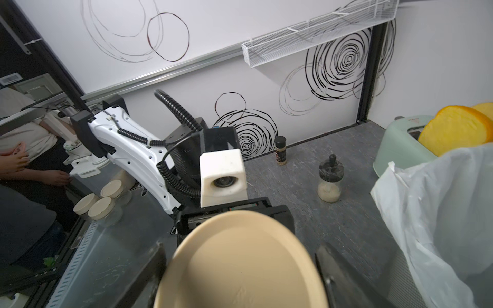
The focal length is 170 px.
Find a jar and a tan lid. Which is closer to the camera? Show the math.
Jar: at (331, 168), depth ~ 46.3 cm
Tan lid: at (240, 262), depth ~ 8.0 cm
Comparison: 8.0 < 46.3
Closer: tan lid
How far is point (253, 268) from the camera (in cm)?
7.8
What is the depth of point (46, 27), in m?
0.460
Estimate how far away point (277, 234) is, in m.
0.082
